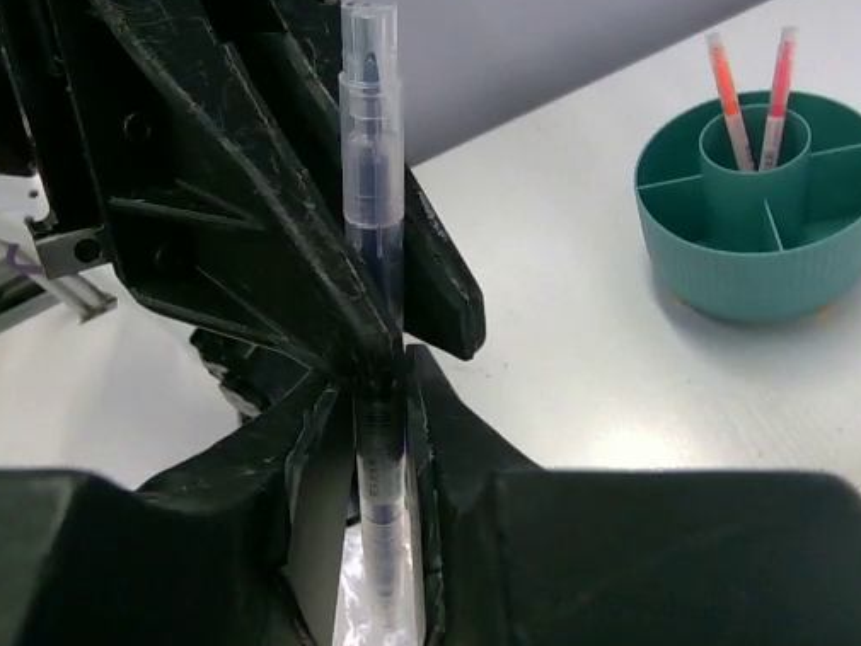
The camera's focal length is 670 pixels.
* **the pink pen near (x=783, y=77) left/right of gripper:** right
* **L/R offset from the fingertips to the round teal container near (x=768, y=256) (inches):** 9 to the right
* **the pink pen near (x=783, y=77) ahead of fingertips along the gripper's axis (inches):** 11
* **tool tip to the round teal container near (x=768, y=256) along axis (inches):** 7
